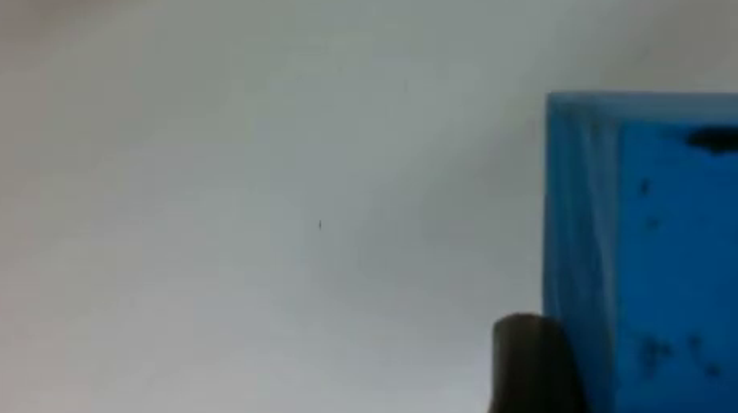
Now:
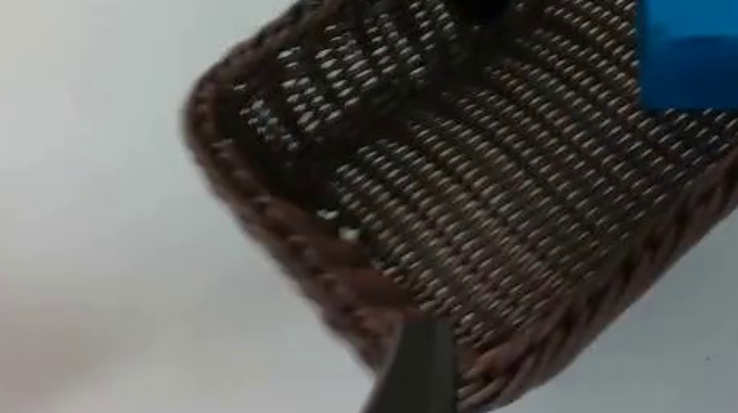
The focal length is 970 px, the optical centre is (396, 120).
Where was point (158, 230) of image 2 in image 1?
out of view
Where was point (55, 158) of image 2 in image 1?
out of view
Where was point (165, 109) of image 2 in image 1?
out of view
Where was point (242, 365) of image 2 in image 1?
out of view
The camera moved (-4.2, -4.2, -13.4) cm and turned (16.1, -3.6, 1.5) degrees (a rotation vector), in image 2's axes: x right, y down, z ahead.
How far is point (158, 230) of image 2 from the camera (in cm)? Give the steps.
Same point in image 1: out of view, so can't triangulate
Estimated depth ≈ 49.1 cm
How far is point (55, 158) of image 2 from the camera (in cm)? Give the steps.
Same point in image 1: out of view, so can't triangulate
Estimated depth ≈ 51.1 cm
